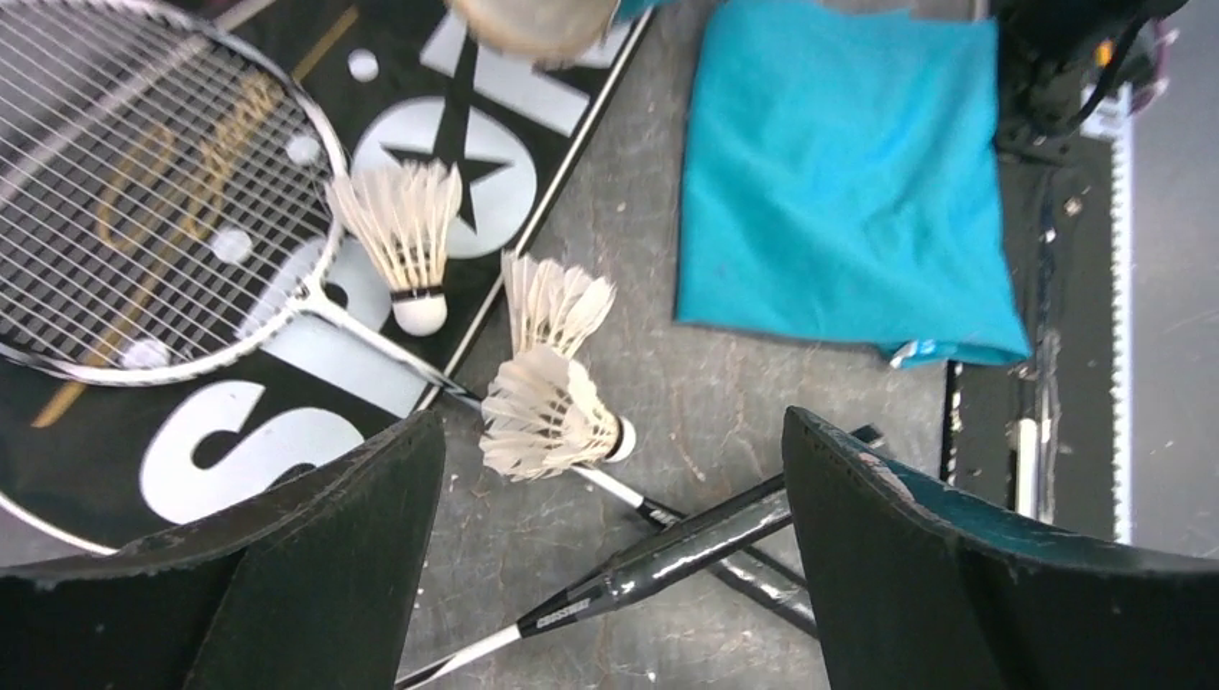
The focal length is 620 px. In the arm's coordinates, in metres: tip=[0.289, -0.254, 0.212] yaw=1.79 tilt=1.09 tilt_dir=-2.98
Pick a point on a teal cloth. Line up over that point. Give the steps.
Teal cloth: at (840, 250)
Where the gripper would land: (580, 450)
Gap right in the image ≈ 0.155 m
Gap up in the image ≈ 0.117 m
Image right, in the arm's axes = (cos(yaw), sin(yaw)) = (cos(1.79), sin(1.79)) = (-0.217, 0.976)
Image up, in the arm's axes = (-sin(yaw), cos(yaw)) = (-0.976, -0.217)
Move = gap right × image right + gap up × image up = 0.155 × (-0.217, 0.976) + 0.117 × (-0.976, -0.217) = (-0.148, 0.126) m
Target = tip + move = (0.289, -0.254) + (-0.148, 0.126) = (0.141, -0.128) m
Distance to move = √((-0.148)² + 0.126²) = 0.194 m
Lined up before moving (within 0.02 m)? 0.194 ≥ 0.02, so no
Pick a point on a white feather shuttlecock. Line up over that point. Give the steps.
White feather shuttlecock: at (557, 430)
Where the gripper would land: (580, 450)
Gap right in the image ≈ -0.011 m
Gap up in the image ≈ 0.010 m
Image right, in the arm's axes = (cos(yaw), sin(yaw)) = (cos(1.79), sin(1.79)) = (-0.217, 0.976)
Image up, in the arm's axes = (-sin(yaw), cos(yaw)) = (-0.976, -0.217)
Move = gap right × image right + gap up × image up = -0.011 × (-0.217, 0.976) + 0.010 × (-0.976, -0.217) = (-0.007, -0.013) m
Target = tip + move = (0.289, -0.254) + (-0.007, -0.013) = (0.282, -0.267) m
Distance to move = √((-0.007)² + (-0.013)²) = 0.015 m
Lined up before moving (within 0.02 m)? 0.015 < 0.02, so yes
